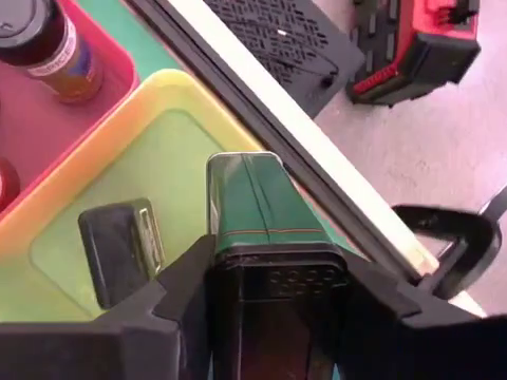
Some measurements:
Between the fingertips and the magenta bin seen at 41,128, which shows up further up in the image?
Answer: the magenta bin seen at 41,128
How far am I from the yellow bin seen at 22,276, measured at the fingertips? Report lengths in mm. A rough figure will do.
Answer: 219
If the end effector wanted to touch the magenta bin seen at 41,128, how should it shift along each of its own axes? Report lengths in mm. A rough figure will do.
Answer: 158 left, 10 up, 166 forward
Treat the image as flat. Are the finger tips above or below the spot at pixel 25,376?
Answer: above
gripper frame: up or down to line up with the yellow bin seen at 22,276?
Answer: down
